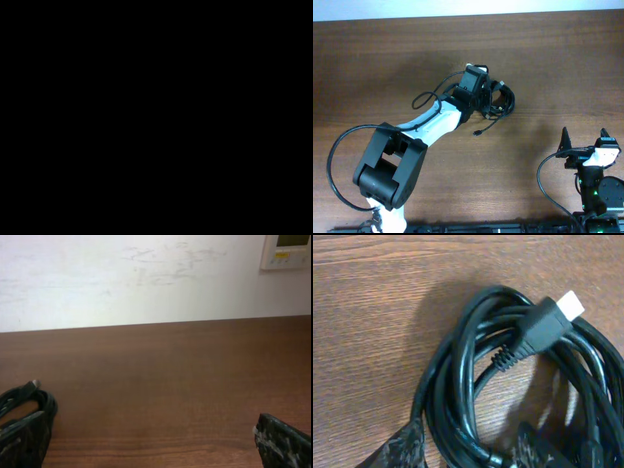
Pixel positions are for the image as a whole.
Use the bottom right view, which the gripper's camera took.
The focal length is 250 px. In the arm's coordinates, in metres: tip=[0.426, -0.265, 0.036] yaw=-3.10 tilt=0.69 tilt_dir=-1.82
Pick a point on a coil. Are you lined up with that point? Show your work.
Coil: pixel (459, 406)
Going straight down, the gripper lands at: (463, 426)
Gap right in the image ~ -0.002 m
Gap up in the image ~ 0.009 m
Image right, in the arm's axes = (cos(yaw), sin(yaw)) = (cos(-3.10), sin(-3.10)) = (-0.999, -0.042)
Image up, in the arm's axes = (-sin(yaw), cos(yaw)) = (0.042, -0.999)
Move = gap right * image right + gap up * image up = -0.002 * (-0.999, -0.042) + 0.009 * (0.042, -0.999) = (0.002, -0.009) m
Target = tip + move = (0.426, -0.265) + (0.002, -0.009) = (0.428, -0.274) m
Length of the move = sqrt(0.002**2 + (-0.009)**2) = 0.009 m
Lined up (within 0.02 m)? 0.009 < 0.02, so yes
